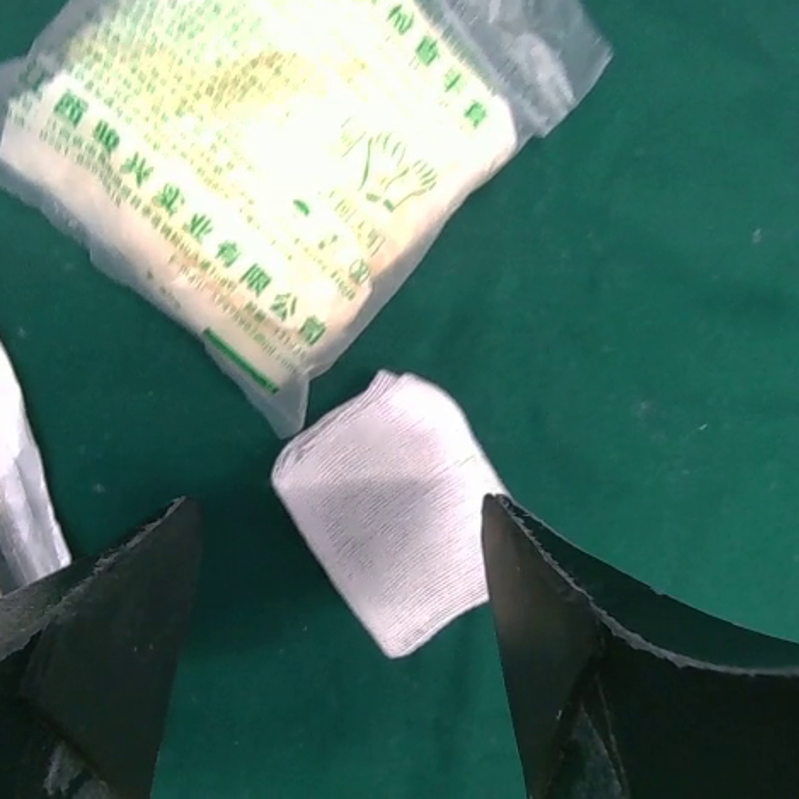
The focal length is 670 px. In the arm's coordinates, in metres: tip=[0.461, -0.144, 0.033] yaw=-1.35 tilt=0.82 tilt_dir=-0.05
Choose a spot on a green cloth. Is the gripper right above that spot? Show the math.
Green cloth: pixel (665, 314)
Where the gripper would land: (334, 498)
Error right in the picture ≈ 0.098 m
Error up in the picture ≈ 0.046 m
Picture right, in the arm's axes = (cos(yaw), sin(yaw)) = (cos(-1.35), sin(-1.35)) = (0.219, -0.976)
Picture up, in the arm's axes = (-sin(yaw), cos(yaw)) = (0.976, 0.219)
Move = error right × picture right + error up × picture up = 0.098 × (0.219, -0.976) + 0.046 × (0.976, 0.219) = (0.066, -0.086) m
New position = tip + move = (0.461, -0.144) + (0.066, -0.086) = (0.527, -0.230) m
Length of the move = √(0.066² + (-0.086)²) = 0.108 m
Lined up (within 0.02 m)? 0.108 ≥ 0.02, so no
